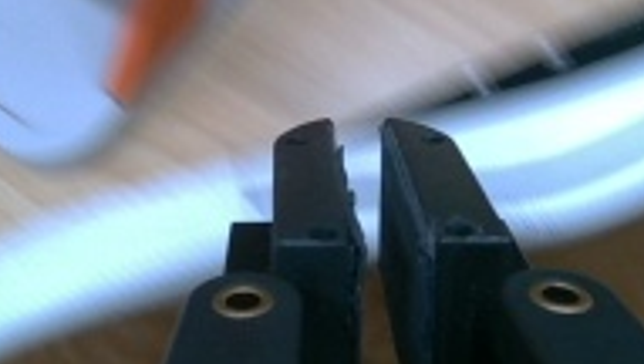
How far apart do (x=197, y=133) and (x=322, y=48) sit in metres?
0.051

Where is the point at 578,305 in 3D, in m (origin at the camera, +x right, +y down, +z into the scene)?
(0.024, 0.011, 0.071)

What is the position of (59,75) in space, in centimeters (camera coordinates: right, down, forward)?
(-8.2, -3.3, 22.5)

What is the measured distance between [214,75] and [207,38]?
14 millimetres

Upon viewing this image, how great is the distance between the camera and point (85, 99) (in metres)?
0.221

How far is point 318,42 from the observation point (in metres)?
0.245

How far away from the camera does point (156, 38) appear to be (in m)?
0.209

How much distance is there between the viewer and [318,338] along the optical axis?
77 millimetres

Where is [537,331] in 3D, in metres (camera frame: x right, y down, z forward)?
(0.019, 0.013, 0.066)

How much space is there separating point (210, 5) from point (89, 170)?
0.226 ft

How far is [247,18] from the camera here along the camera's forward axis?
24.6 cm

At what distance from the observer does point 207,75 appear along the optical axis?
9.35 inches

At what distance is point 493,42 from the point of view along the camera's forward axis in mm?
249

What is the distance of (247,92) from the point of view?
0.236 metres

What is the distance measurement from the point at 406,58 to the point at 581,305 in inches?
7.15

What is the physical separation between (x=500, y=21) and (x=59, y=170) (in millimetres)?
154

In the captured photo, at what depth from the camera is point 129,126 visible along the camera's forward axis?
229 mm
